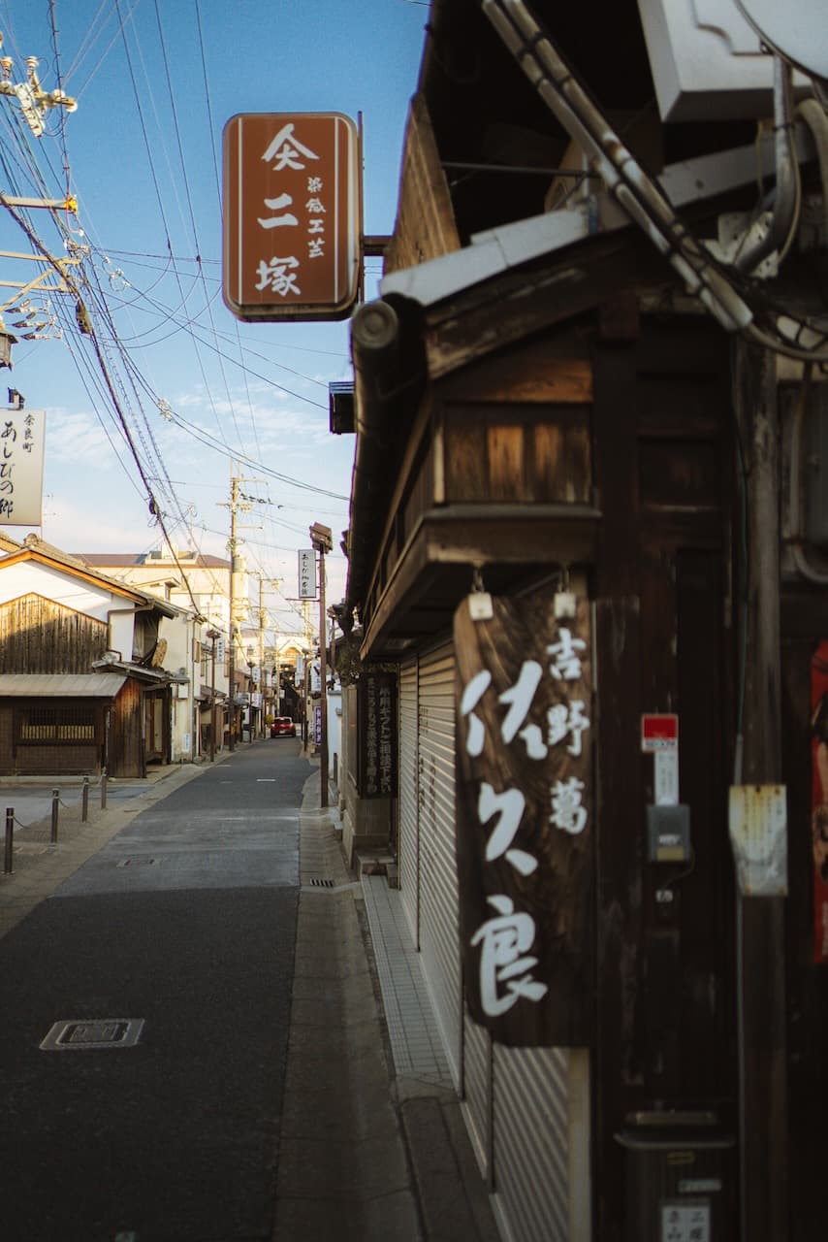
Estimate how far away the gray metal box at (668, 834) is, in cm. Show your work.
Edge pixels: (667, 805), (667, 864)
Actual size ~ 25.8 cm
Size in the image = 864 - 805 = 59 px
Focal length ~ 980 px
Distance = focal length * actual size / size in the image = 980 * 25.8 / 59 = 428.5 cm
